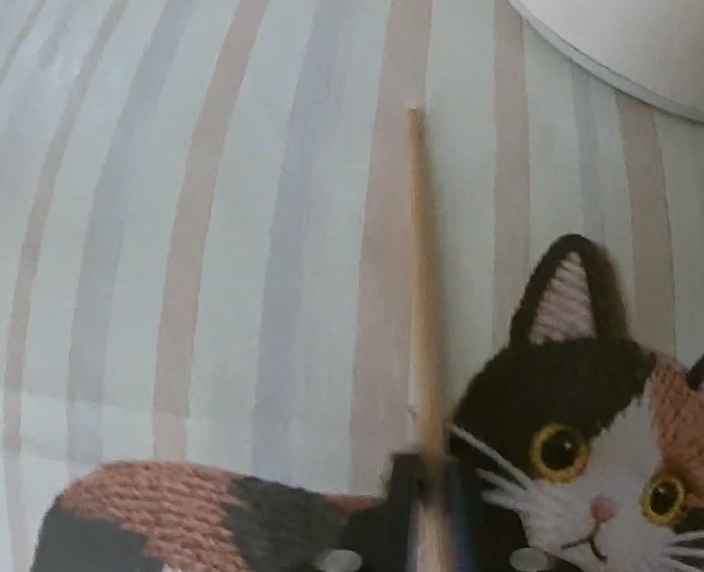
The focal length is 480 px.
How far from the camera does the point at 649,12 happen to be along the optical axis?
0.100 metres

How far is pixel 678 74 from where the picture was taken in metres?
0.113

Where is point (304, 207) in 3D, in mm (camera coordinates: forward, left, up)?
(143, 15, 24)

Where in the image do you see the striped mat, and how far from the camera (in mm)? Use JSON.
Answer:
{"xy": [153, 204], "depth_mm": 153}

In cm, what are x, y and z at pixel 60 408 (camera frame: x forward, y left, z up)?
(14.3, 10.6, -3.9)

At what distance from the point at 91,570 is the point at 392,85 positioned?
194 millimetres

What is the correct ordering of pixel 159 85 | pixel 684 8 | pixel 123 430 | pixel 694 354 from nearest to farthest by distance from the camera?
1. pixel 684 8
2. pixel 694 354
3. pixel 123 430
4. pixel 159 85

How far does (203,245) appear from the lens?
146 mm

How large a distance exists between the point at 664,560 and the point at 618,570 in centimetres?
1.6

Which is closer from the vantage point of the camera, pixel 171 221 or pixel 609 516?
pixel 609 516

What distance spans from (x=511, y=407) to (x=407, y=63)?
11.6 centimetres

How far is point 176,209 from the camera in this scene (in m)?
0.151

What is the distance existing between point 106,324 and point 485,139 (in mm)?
136

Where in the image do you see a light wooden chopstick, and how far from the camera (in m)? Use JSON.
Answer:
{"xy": [420, 281], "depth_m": 0.132}

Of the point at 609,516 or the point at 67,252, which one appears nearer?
the point at 609,516

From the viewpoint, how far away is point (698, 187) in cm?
12.6

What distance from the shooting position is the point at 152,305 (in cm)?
14.4

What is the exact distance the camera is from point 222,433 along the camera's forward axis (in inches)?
5.17

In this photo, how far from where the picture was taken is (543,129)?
0.138 m
